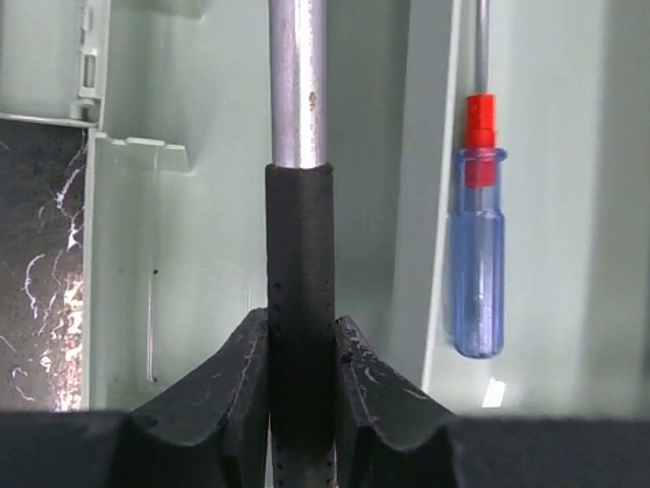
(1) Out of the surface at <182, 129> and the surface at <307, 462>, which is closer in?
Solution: the surface at <307, 462>
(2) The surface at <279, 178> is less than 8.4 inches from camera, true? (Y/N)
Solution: Y
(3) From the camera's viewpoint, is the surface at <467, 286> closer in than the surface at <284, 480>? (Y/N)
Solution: N
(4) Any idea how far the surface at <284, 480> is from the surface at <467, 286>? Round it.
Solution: about 6 inches
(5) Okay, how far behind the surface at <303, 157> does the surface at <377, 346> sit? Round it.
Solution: about 11 inches
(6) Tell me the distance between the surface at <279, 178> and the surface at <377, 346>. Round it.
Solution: about 11 inches
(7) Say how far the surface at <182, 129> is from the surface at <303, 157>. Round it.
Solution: about 10 inches
